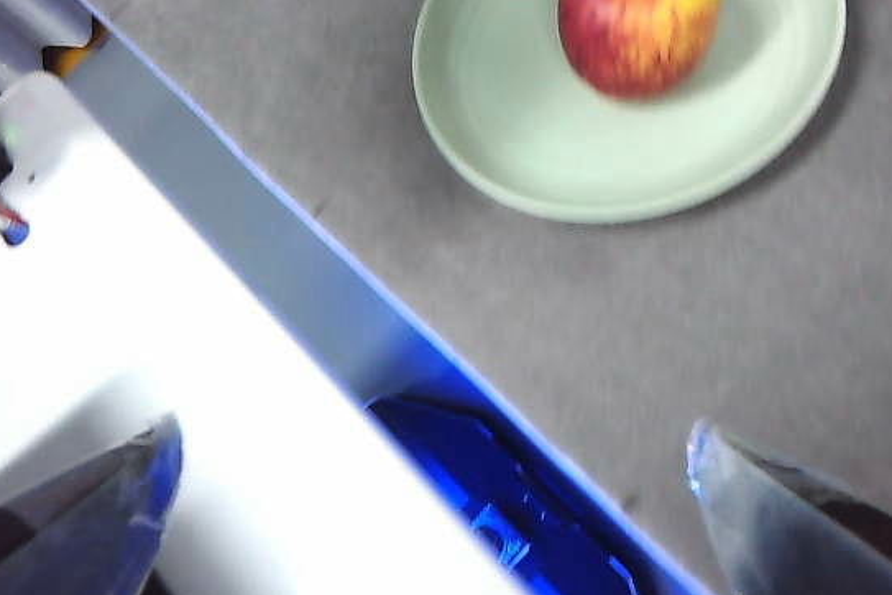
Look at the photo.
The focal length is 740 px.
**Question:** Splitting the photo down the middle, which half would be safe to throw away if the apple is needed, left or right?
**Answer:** left

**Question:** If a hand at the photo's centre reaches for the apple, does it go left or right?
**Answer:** right

